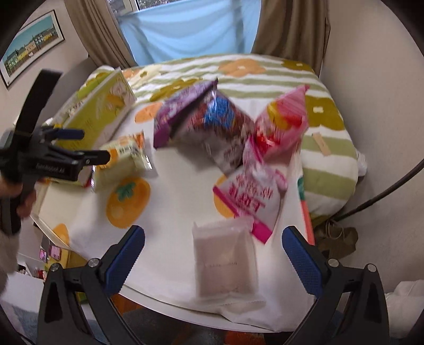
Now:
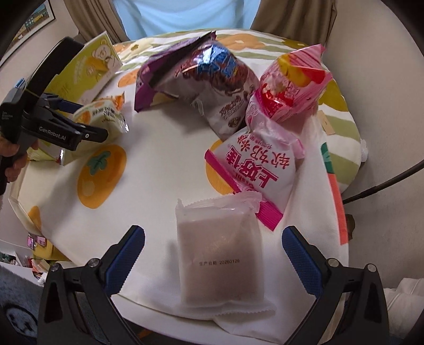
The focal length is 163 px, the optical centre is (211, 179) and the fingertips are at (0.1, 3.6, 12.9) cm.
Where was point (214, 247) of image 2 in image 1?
[220, 255]
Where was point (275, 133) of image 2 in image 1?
[262, 173]
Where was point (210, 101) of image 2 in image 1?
[215, 146]
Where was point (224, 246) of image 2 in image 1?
[227, 254]
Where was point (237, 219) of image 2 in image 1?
[236, 236]
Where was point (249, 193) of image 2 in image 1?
[245, 217]
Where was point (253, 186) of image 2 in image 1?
[249, 212]
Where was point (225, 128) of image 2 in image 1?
[227, 167]
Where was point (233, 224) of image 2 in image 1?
[233, 239]
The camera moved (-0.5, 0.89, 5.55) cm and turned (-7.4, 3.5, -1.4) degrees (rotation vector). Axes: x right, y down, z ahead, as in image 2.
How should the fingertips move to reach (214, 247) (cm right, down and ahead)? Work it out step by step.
In image 1: (220, 255)
Lens distortion: too large to triangulate
Depth by eye ≈ 11.2 cm
Right of the camera ≈ 0.2 cm
Down from the camera ≈ 4.9 cm
From the fingertips = (right, down, depth) - fingertips = (0.2, 4.9, 11.2) - (0.1, 3.6, 12.9) = (0.1, 1.3, -1.7) cm
Between the fingers? yes
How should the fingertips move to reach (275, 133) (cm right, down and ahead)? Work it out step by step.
In image 1: (262, 173)
Lens distortion: too large to triangulate
Depth by eye ≈ 12.1 cm
Right of the camera ≈ 5.2 cm
Down from the camera ≈ -3.7 cm
From the fingertips = (right, down, depth) - fingertips = (5.2, -3.7, 12.1) - (0.1, 3.6, 12.9) = (5.1, -7.3, -0.8) cm
Between the fingers? no
